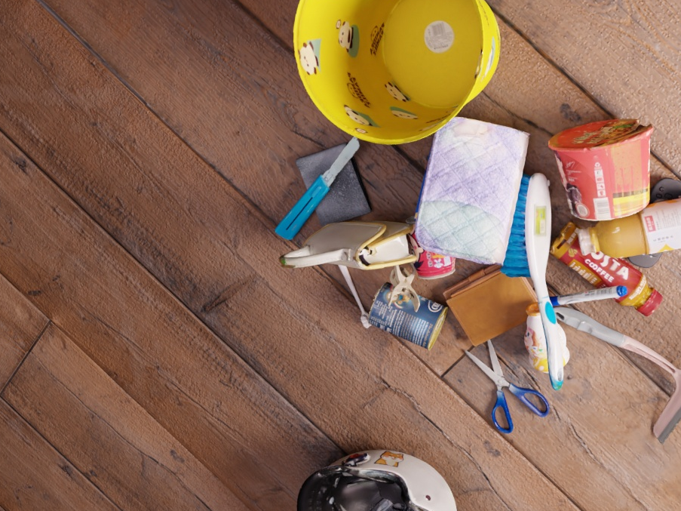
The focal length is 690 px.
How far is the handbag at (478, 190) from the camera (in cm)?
97.2
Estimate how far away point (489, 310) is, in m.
1.073
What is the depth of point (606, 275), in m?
0.990
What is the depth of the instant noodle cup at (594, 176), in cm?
95.0
